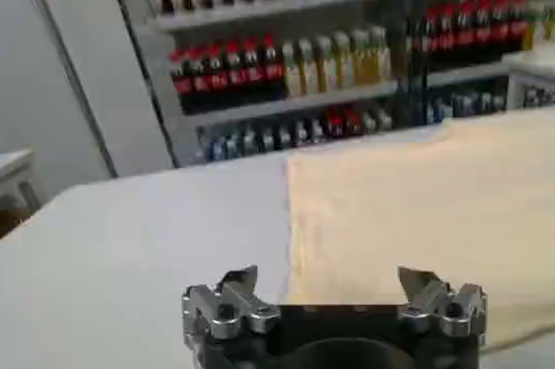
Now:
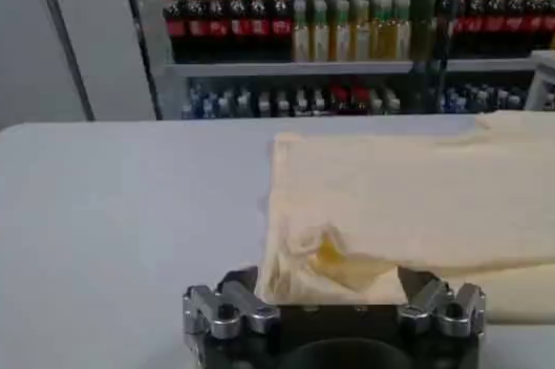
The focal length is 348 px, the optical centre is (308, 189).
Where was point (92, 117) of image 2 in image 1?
[116, 174]
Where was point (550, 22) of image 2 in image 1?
[517, 28]
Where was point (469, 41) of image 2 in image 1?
[445, 56]
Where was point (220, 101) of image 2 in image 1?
[228, 143]
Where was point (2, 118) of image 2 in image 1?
[38, 186]
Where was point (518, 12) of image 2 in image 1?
[486, 24]
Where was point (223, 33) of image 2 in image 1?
[224, 83]
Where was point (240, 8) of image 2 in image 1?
[236, 61]
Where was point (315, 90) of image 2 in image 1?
[313, 120]
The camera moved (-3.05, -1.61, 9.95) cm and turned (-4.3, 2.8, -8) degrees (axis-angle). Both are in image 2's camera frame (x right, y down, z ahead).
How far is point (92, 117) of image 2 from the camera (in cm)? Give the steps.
In image 1: (116, 174)
Lens distortion: small
Corrected for the turn = (116, 174) rotated by (4.3, -2.8, 8) degrees = (97, 118)
Disparity in x = 97 - 92 = 5 px, too small to triangulate
Estimated depth ≈ 184.4 cm
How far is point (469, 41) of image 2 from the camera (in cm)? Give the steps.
In image 1: (445, 56)
Lens distortion: small
Corrected for the turn = (445, 56) rotated by (4.3, -2.8, 8) degrees = (449, 48)
Disparity in x = 449 - 469 = -20 px
Pixels from centre = 449 - 308 = 141 px
Depth = (focal length * move right - pixels from centre * move ahead) / disparity = (348 * (-3.05) - 141 * 9.95) / (-20) = (-1061.4 - 1402.95) / (-20) = -2464.35 / (-20) = 123.2 cm
